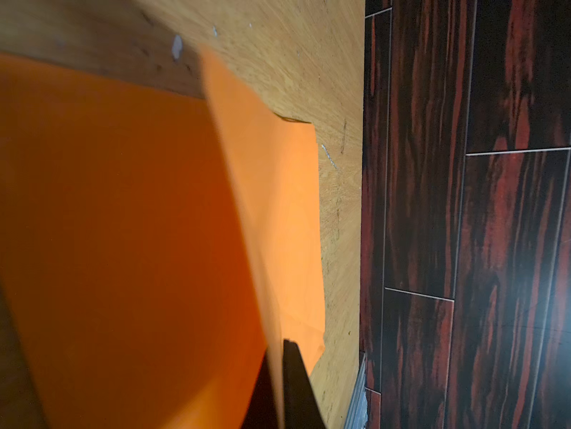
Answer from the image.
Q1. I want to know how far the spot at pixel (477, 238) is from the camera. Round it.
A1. Around 16 inches

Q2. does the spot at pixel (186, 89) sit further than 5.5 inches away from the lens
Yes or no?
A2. No

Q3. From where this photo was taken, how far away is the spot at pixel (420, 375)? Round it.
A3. Around 18 inches

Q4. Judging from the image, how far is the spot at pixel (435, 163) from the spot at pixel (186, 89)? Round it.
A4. Around 17 inches

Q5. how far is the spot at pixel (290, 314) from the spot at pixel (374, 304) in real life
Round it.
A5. Around 15 inches

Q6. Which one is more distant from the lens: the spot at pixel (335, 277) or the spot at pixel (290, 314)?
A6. The spot at pixel (335, 277)

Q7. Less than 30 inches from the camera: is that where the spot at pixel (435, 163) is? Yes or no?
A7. Yes

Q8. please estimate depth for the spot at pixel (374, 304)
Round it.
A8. Around 19 inches

